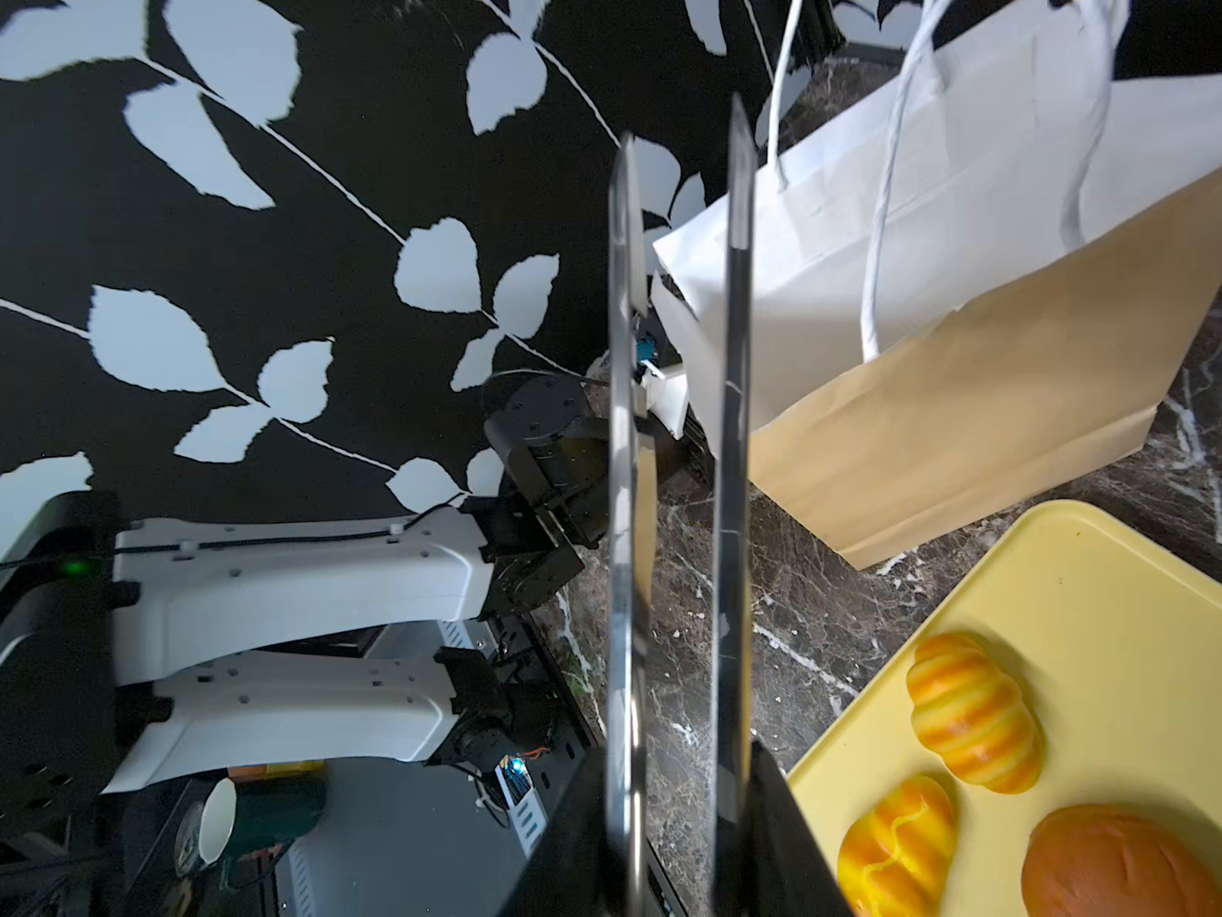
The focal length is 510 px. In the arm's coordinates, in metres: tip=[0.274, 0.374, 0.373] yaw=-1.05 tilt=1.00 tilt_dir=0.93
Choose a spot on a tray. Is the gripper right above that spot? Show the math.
Tray: pixel (1207, 720)
Going straight down, the gripper lands at: (922, 732)
Offset right in the picture: about 0.149 m
Offset up in the picture: about 0.008 m
Picture right, in the arm's axes = (cos(yaw), sin(yaw)) = (cos(-1.05), sin(-1.05)) = (0.498, -0.867)
Picture up, in the arm's axes = (-sin(yaw), cos(yaw)) = (0.867, 0.498)
Move = offset right * picture right + offset up * picture up = 0.149 * (0.498, -0.867) + 0.008 * (0.867, 0.498) = (0.081, -0.125) m
New position = tip + move = (0.274, 0.374) + (0.081, -0.125) = (0.355, 0.249) m
Length of the move = sqrt(0.081^2 + (-0.125)^2) = 0.149 m
Lined up (within 0.02 m)? 0.149 >= 0.02, so no
